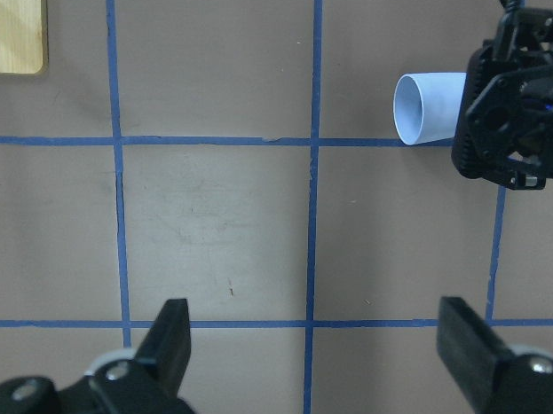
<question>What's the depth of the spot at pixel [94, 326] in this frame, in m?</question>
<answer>0.540 m</answer>
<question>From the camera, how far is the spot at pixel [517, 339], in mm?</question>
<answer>552 mm</answer>
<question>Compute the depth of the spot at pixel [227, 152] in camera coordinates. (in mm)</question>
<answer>504 mm</answer>
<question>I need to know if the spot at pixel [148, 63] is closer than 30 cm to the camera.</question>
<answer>no</answer>
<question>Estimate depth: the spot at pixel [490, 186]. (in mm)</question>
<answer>515 mm</answer>
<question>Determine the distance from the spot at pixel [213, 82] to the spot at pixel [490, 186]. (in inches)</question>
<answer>14.3 in</answer>
